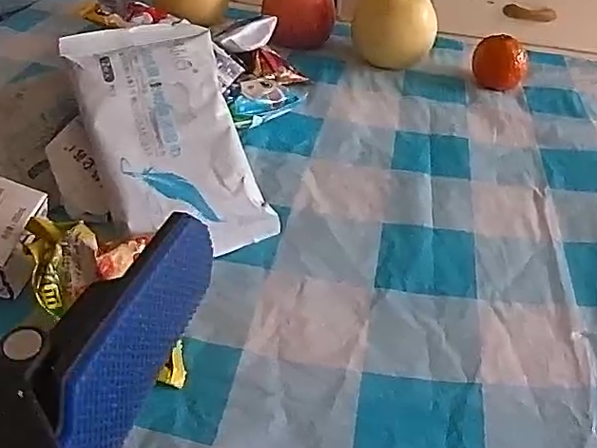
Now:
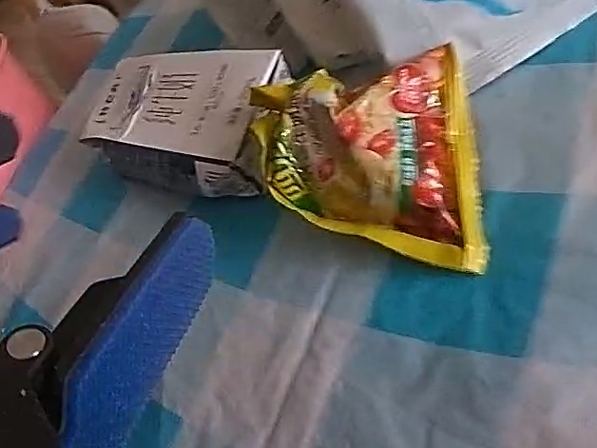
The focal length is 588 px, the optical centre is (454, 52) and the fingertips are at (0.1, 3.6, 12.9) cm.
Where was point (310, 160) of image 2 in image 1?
[71, 282]
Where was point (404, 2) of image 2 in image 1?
[149, 192]
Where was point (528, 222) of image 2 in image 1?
[213, 362]
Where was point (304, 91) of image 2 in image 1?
[75, 233]
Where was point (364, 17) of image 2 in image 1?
[118, 193]
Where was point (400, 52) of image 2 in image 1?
[138, 226]
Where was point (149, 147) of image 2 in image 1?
out of view
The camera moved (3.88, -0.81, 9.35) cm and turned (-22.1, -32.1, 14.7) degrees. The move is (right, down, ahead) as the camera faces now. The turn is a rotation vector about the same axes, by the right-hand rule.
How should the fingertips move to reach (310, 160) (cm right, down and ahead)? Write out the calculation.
Match in image 1: (71, 282)
Lens distortion: too large to triangulate
Estimated depth ≈ 19.3 cm
Right of the camera ≈ -4.9 cm
Down from the camera ≈ 3.6 cm
From the fingertips = (right, down, depth) − fingertips = (-4.9, 3.6, 19.3) − (0.1, 3.6, 12.9) = (-5.0, 0.0, 6.4) cm
If I closed now, would that point be between the fingertips? no
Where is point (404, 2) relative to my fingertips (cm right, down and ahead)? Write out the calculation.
Match in image 1: (149, 192)
Lens distortion: too large to triangulate
Estimated depth ≈ 22.6 cm
Right of the camera = (x − centre x) × depth ÷ focal length = (404 − 454) × 22.6 ÷ 588 = -1.9 cm
Down from the camera = (y − centre y) × depth ÷ focal length = (2 − 52) × 22.6 ÷ 588 = -1.9 cm
From the fingertips = (right, down, depth) − fingertips = (-1.9, -1.9, 22.6) − (0.1, 3.6, 12.9) = (-2.0, -5.5, 9.7) cm
If I closed now, would that point be between the fingertips? no
